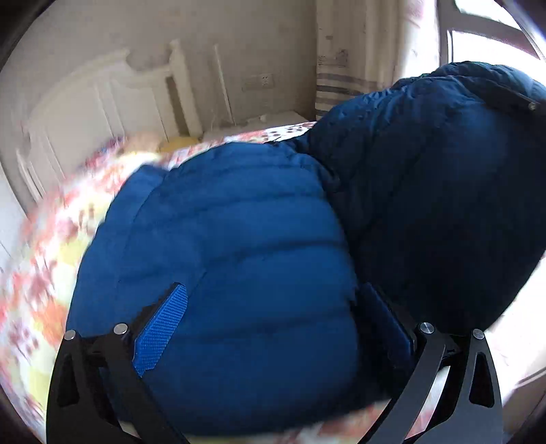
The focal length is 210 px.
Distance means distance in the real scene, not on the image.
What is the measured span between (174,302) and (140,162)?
0.456 metres

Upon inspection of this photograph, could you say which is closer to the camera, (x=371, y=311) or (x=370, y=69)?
(x=371, y=311)

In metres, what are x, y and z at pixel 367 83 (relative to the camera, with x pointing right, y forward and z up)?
(0.340, 0.589, 0.528)

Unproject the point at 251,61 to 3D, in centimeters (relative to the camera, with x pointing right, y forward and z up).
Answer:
(-11.8, 83.4, 84.8)

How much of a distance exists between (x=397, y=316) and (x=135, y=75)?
126.4 centimetres

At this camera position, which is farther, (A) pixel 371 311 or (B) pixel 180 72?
(B) pixel 180 72

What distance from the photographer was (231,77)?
0.872 metres

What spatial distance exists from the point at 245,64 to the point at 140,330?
117.0 centimetres

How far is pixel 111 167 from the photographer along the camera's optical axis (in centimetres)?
36.3

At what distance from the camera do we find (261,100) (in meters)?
0.996

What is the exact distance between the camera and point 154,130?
3.011ft

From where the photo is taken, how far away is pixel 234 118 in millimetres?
1025

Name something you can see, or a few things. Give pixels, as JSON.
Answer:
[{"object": "blue puffer jacket", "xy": [239, 239]}, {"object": "floral bedspread", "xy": [51, 273]}, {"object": "window", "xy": [483, 48]}]

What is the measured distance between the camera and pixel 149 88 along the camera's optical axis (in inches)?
29.98

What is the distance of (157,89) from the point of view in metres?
0.781

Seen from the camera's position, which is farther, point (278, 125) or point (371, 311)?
point (278, 125)

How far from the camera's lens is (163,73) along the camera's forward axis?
0.736 meters

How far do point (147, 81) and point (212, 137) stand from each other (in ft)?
1.653
